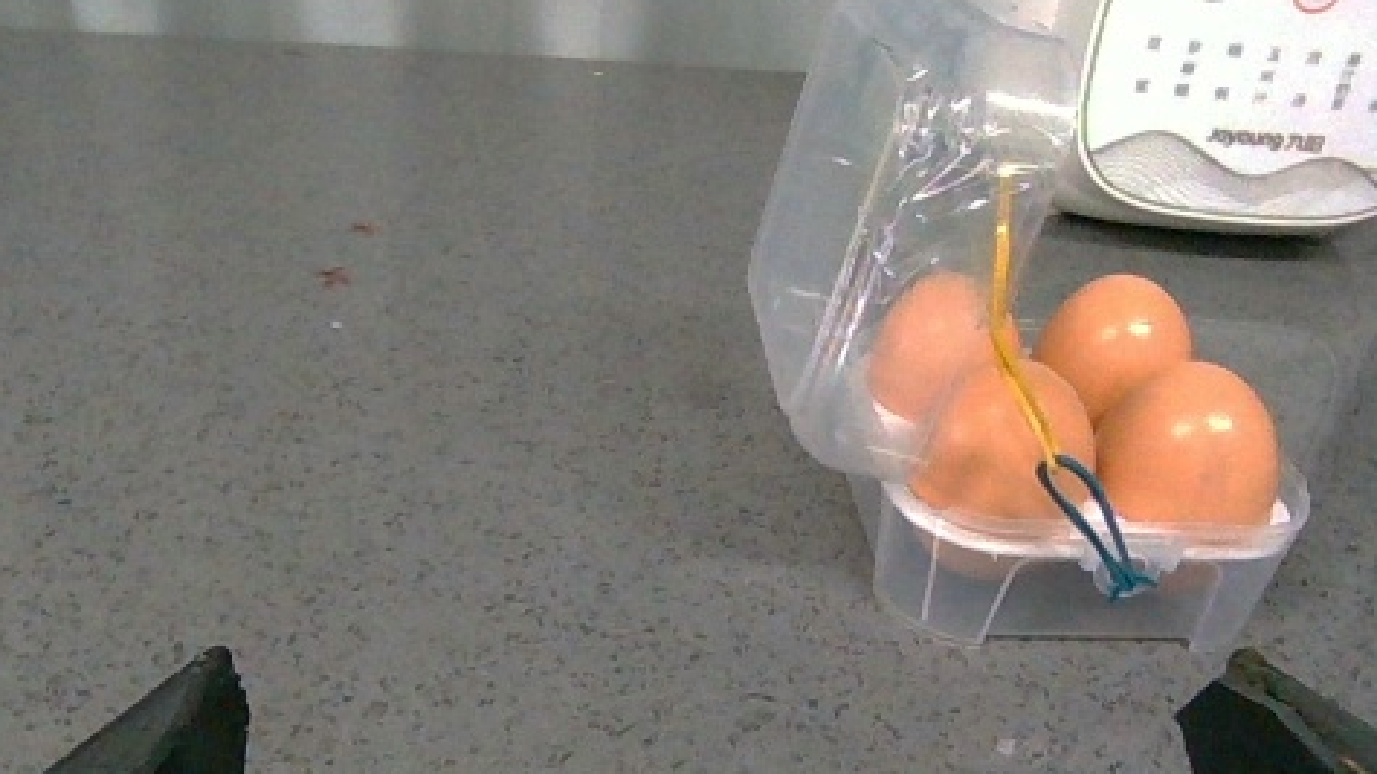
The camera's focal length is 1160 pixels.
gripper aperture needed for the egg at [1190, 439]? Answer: about 3.8cm
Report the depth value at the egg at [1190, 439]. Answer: about 25.2cm
